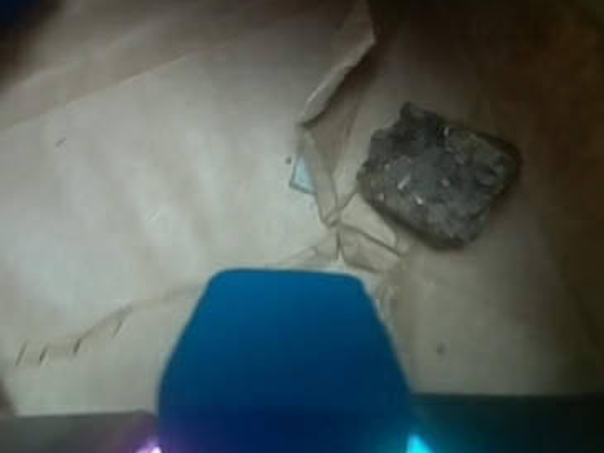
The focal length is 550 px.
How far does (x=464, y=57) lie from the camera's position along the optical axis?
0.502 ft

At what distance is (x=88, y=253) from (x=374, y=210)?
0.249 ft

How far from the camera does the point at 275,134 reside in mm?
146

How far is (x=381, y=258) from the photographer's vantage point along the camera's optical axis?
14.6 centimetres

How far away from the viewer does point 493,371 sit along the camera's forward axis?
0.147m

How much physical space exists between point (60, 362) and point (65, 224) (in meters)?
0.036

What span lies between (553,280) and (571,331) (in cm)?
1.5

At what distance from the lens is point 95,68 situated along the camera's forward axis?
0.141m

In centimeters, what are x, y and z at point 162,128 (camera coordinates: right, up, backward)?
(-3.6, 2.6, -14.2)

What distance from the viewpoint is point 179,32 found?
14.4 centimetres

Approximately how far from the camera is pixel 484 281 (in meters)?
0.148

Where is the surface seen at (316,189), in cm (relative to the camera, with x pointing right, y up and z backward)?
(0.4, 1.0, -14.6)

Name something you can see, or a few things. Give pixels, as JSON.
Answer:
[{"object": "blue block", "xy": [282, 397]}]

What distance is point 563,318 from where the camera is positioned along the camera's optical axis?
15.0 centimetres
